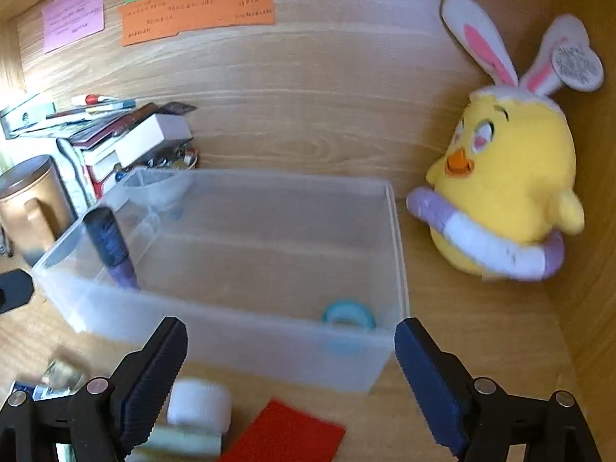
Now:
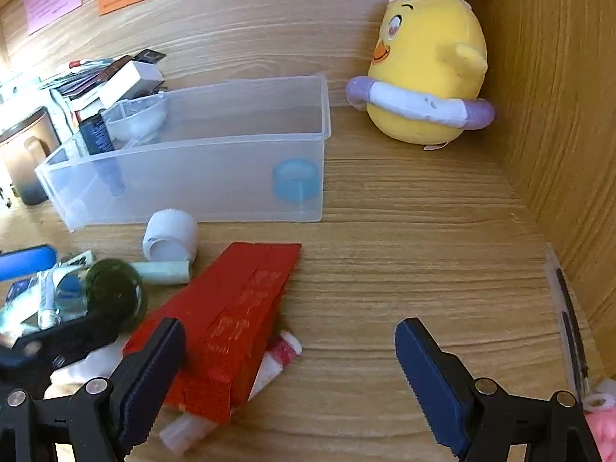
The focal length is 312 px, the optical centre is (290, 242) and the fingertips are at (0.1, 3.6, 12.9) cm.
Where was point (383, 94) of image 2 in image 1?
[461, 234]
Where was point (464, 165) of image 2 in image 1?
[518, 301]
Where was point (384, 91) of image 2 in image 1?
[462, 231]
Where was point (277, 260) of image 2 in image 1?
[315, 448]
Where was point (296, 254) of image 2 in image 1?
[338, 443]
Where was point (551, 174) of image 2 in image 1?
[609, 339]
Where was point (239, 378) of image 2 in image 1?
out of view
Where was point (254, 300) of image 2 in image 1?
out of view
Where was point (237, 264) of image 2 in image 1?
[272, 445]
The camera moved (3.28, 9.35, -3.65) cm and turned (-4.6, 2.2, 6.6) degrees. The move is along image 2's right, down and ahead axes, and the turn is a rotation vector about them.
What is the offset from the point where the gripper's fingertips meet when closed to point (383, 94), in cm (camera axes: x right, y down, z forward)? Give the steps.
Match in image 1: (461, 234)
Lens distortion: too large to triangulate
Estimated depth ≈ 24.4 cm
Right of the camera ≈ 8.3 cm
Down from the camera ≈ -13.1 cm
Offset = (right, down, depth) - fingertips = (8.3, -13.1, 24.4) - (0.1, 3.6, 12.9) = (8.2, -16.7, 11.5) cm
Between the fingers? no
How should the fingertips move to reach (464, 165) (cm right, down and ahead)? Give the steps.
Match in image 1: (518, 301)
Lens distortion: too large to triangulate
Estimated depth ≈ 28.1 cm
Right of the camera ≈ 18.1 cm
Down from the camera ≈ -8.0 cm
Offset = (right, down, depth) - fingertips = (18.1, -8.0, 28.1) - (0.1, 3.6, 12.9) = (18.0, -11.6, 15.2) cm
Between the fingers? no
